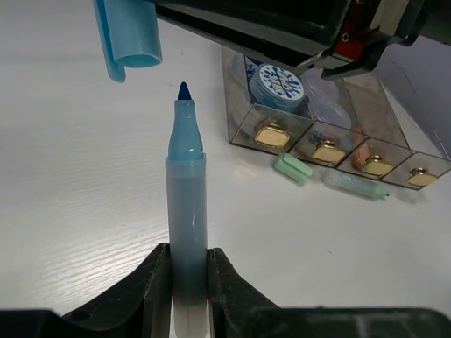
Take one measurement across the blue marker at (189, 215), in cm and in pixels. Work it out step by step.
True size ≈ 1.4 cm
Endpoints: (168, 215), (206, 215)
Size in pixels = 206 − 168 = 38 px
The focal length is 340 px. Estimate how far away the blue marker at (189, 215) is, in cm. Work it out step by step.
Depth = focal length × true size / size in pixels = 340 × 1.4 / 38 = 12.5 cm
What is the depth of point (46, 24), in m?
0.406
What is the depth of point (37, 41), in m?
0.387
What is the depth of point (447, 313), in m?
0.405
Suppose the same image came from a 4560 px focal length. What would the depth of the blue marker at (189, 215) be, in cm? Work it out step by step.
Depth = focal length × true size / size in pixels = 4560 × 1.4 / 38 = 168.0 cm
